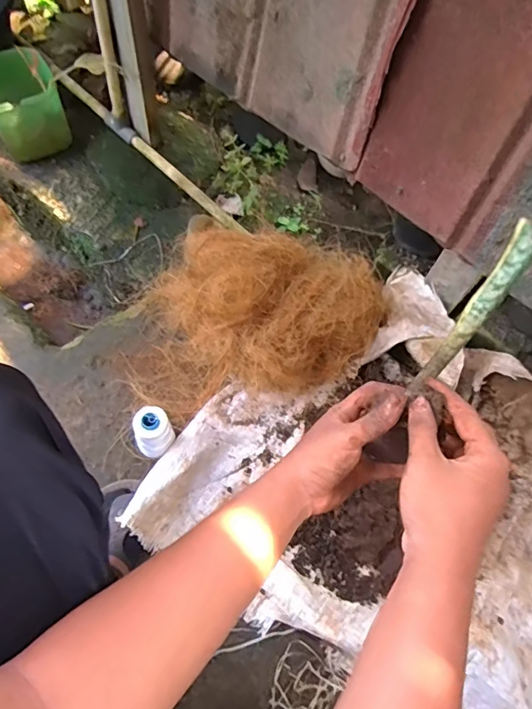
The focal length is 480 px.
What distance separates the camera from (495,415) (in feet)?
2.77

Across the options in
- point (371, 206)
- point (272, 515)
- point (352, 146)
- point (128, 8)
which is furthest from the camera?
point (371, 206)

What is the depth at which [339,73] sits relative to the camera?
2.138 feet

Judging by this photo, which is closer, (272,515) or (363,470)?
(272,515)

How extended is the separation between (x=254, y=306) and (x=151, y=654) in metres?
0.50

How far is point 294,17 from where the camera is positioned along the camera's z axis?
2.157 feet

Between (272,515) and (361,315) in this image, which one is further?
(361,315)

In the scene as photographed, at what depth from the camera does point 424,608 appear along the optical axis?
0.33 m

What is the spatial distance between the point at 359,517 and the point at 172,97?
954 mm

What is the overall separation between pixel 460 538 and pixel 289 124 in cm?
66.2

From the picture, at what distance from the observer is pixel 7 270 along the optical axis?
3.434 feet

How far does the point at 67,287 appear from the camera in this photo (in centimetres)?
103.6

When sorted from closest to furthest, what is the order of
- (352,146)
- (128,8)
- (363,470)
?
(363,470), (352,146), (128,8)

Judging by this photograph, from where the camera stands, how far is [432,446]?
38.2 centimetres

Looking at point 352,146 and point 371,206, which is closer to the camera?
point 352,146

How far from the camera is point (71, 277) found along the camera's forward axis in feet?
3.42

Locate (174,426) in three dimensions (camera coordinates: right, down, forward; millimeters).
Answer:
(-148, 116, 777)

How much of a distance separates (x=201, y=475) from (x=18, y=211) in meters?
0.75

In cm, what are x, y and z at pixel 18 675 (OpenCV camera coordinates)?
(-15.6, 20.2, 30.3)

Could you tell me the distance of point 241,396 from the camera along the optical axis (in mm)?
810

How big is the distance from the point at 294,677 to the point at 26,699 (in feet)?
1.52

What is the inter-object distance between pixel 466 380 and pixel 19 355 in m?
0.77

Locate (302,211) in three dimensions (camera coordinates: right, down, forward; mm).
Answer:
(76, -300, 1010)
